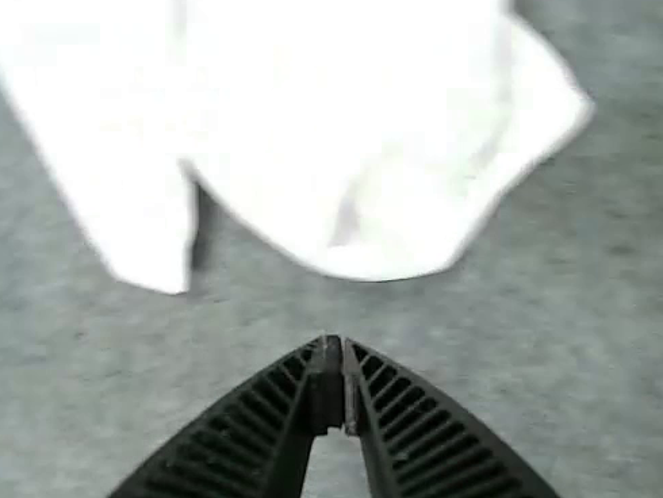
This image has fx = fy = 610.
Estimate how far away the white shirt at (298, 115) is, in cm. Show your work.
True size ≈ 20.5 cm
Edge pixels: (16, 115), (589, 115)
Apparent size = 589 − 16 = 573 px
Distance = focal length × true size / apparent size = 610 × 20.5 / 573 = 21.8 cm
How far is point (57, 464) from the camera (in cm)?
26.1
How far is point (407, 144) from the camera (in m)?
0.222
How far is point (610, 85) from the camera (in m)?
0.215
